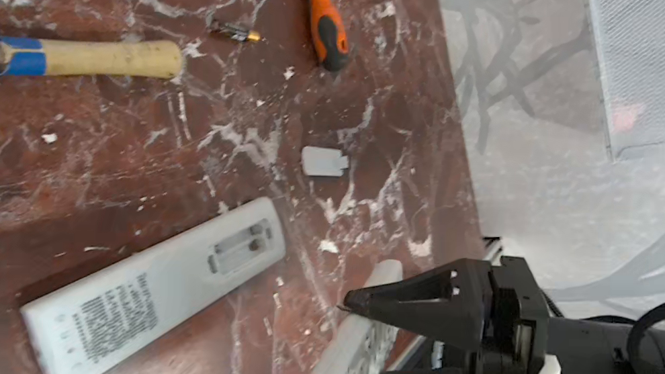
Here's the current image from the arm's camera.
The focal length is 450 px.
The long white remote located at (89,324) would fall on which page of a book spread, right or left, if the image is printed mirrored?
Right
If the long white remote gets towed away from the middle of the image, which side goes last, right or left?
Right
